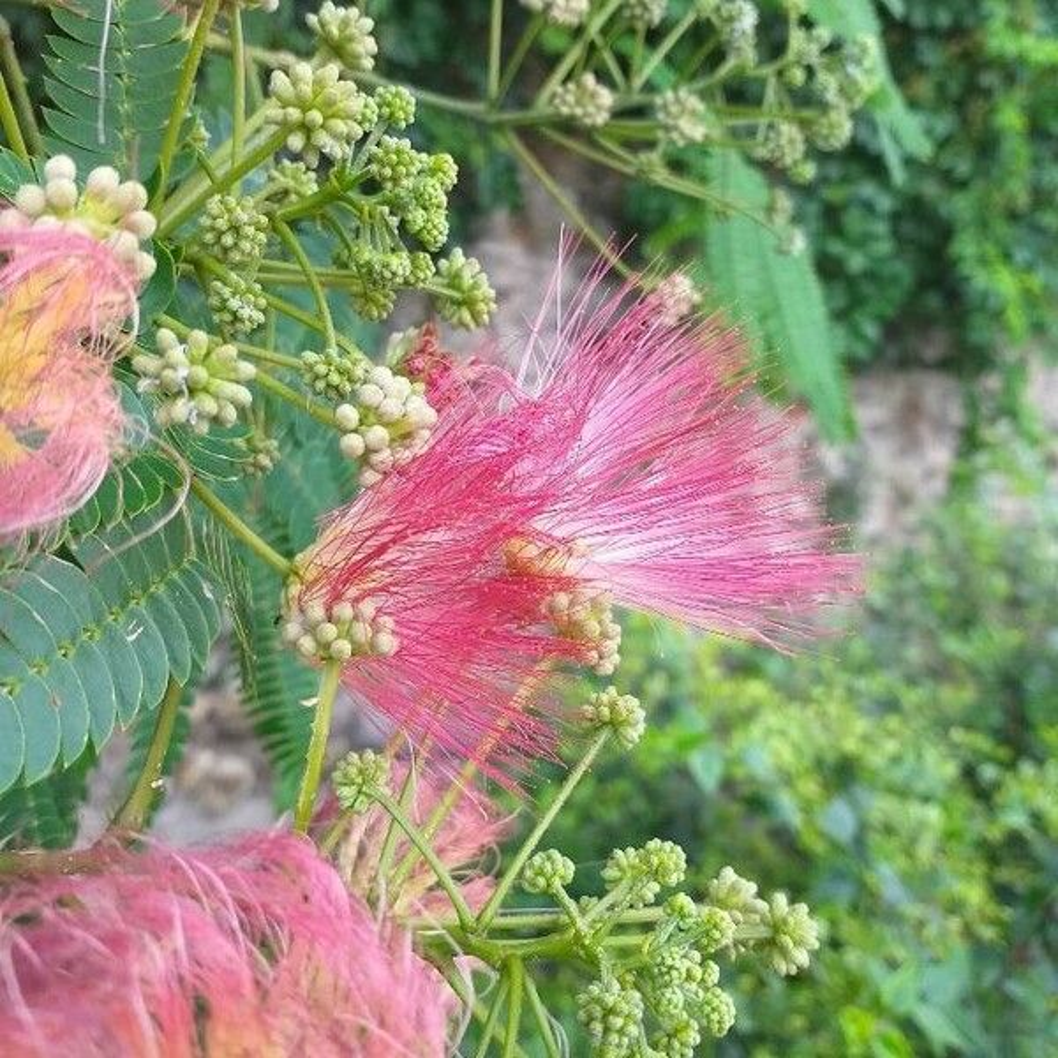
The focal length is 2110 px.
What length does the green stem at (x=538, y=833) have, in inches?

1.1 inches

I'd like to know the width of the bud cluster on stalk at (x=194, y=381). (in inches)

0.6 inches

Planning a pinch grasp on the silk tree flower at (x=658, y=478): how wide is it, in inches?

2.0 inches

